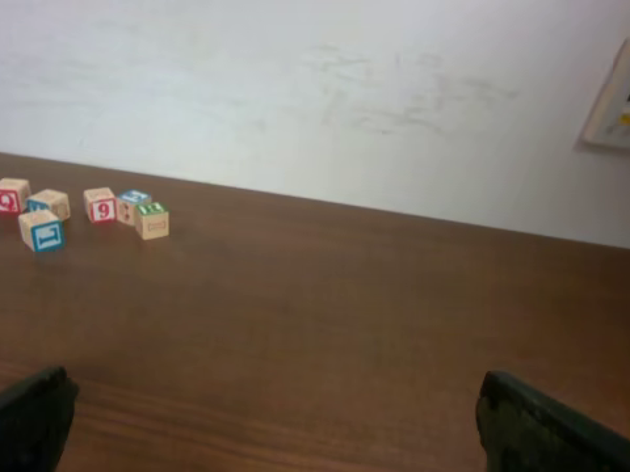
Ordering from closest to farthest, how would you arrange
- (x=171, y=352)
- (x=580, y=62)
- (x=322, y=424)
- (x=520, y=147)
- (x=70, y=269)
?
(x=322, y=424) < (x=171, y=352) < (x=70, y=269) < (x=580, y=62) < (x=520, y=147)

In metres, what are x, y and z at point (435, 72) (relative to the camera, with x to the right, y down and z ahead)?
(0.150, -0.207, 0.553)

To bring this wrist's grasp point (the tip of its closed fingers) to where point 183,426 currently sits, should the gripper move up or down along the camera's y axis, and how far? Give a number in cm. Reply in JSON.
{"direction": "down", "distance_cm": 9.2}

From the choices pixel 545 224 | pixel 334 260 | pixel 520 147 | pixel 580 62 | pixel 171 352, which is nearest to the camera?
pixel 171 352

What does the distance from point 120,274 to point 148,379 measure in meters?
0.14

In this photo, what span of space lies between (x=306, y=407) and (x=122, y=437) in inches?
4.93

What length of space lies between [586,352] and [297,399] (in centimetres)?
29.3

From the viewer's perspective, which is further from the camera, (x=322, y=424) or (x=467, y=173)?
(x=467, y=173)

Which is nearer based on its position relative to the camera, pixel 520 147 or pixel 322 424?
pixel 322 424

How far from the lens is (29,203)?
0.44 m

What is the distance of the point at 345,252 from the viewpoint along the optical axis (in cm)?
51.8

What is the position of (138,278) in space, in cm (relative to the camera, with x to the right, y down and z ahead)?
(-17.3, 4.2, 40.2)

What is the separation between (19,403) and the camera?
70 mm

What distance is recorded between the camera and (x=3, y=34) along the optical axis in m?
0.53

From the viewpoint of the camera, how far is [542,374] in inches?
15.25

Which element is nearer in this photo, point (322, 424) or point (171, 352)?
point (322, 424)

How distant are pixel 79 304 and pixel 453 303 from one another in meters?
0.37

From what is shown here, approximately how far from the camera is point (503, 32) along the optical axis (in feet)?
1.74

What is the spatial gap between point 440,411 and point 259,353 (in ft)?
0.47

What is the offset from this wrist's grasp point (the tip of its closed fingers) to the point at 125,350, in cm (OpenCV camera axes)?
(-13.9, 5.5, 22.5)

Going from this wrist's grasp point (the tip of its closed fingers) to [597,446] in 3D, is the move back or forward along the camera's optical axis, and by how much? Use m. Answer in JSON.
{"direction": "back", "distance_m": 0.028}

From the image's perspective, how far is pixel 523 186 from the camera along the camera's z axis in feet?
2.04

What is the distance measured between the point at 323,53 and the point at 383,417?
1.419 ft

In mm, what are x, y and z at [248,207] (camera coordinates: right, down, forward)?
(-92, -39, 581)

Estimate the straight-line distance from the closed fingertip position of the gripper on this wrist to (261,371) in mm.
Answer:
246

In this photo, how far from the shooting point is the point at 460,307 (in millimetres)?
455

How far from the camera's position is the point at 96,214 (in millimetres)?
472
